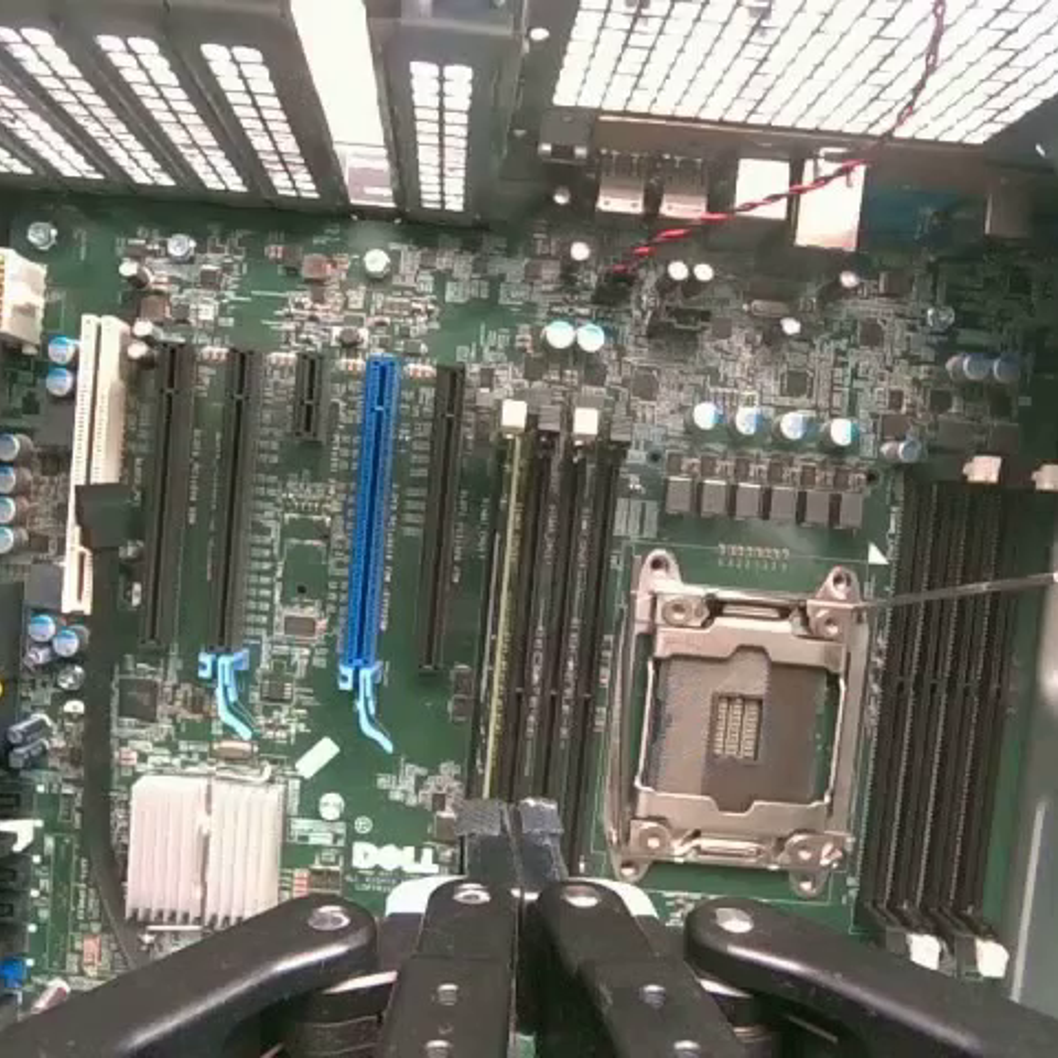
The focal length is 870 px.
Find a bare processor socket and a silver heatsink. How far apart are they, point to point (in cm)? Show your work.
Bare processor socket: at (743, 706), depth ≈ 26.5 cm
Silver heatsink: at (206, 845), depth ≈ 26.0 cm
Gap in the image plane ≈ 16.8 cm
Depth gap = 26.5 − 26.0 = 0.5 cm
Distance = √(gap in the image plane² + depth gap²) = √(16.8² + 0.5²) = 16.8 cm
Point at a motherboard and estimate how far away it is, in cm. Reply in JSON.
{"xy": [303, 508], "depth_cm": 26.3}
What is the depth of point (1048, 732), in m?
0.261
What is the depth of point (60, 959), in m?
0.269
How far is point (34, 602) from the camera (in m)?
0.259
